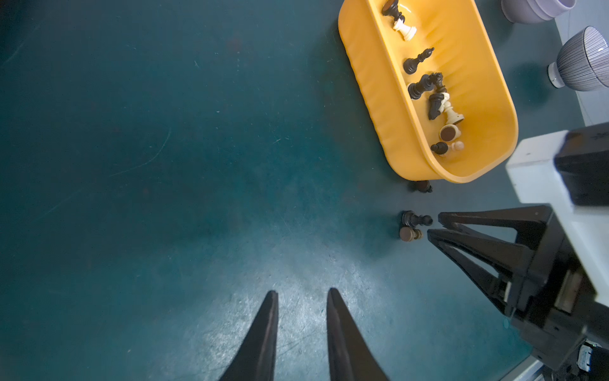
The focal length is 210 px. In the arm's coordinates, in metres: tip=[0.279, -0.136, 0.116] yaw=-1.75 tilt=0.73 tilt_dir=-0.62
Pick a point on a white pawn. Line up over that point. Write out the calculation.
White pawn: at (407, 30)
Going straight down, the gripper lands at: (260, 266)
Offset right in the picture ≈ 0.184 m
Offset up in the picture ≈ 0.274 m
Picture right, in the arm's axes = (cos(yaw), sin(yaw)) = (cos(-1.75), sin(-1.75)) = (-0.178, -0.984)
Picture up, in the arm's axes = (-sin(yaw), cos(yaw)) = (0.984, -0.178)
Move = offset right × picture right + offset up × picture up = 0.184 × (-0.178, -0.984) + 0.274 × (0.984, -0.178) = (0.237, -0.230) m
New position = tip + move = (0.279, -0.136) + (0.237, -0.230) = (0.516, -0.366) m
Distance to move = √(0.237² + (-0.230)²) = 0.330 m
Lined up before the move (within 0.02 m)? 0.330 ≥ 0.02, so no
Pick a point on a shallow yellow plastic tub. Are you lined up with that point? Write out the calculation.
Shallow yellow plastic tub: at (449, 25)
Going straight down, the gripper lands at: (260, 266)
Offset right in the picture ≈ 0.228 m
Offset up in the picture ≈ 0.272 m
Picture right, in the arm's axes = (cos(yaw), sin(yaw)) = (cos(-1.75), sin(-1.75)) = (-0.178, -0.984)
Picture up, in the arm's axes = (-sin(yaw), cos(yaw)) = (0.984, -0.178)
Move = offset right × picture right + offset up × picture up = 0.228 × (-0.178, -0.984) + 0.272 × (0.984, -0.178) = (0.227, -0.273) m
New position = tip + move = (0.279, -0.136) + (0.227, -0.273) = (0.506, -0.409) m
Distance to move = √(0.227² + (-0.273)²) = 0.355 m
Lined up (within 0.02 m)? 0.355 ≥ 0.02, so no
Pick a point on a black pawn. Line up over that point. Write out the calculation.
Black pawn: at (411, 64)
Going straight down, the gripper lands at: (260, 266)
Offset right in the picture ≈ 0.186 m
Offset up in the picture ≈ 0.228 m
Picture right, in the arm's axes = (cos(yaw), sin(yaw)) = (cos(-1.75), sin(-1.75)) = (-0.178, -0.984)
Picture up, in the arm's axes = (-sin(yaw), cos(yaw)) = (0.984, -0.178)
Move = offset right × picture right + offset up × picture up = 0.186 × (-0.178, -0.984) + 0.228 × (0.984, -0.178) = (0.191, -0.224) m
New position = tip + move = (0.279, -0.136) + (0.191, -0.224) = (0.470, -0.360) m
Distance to move = √(0.191² + (-0.224)²) = 0.294 m
Lined up before the move (within 0.02 m)? 0.294 ≥ 0.02, so no
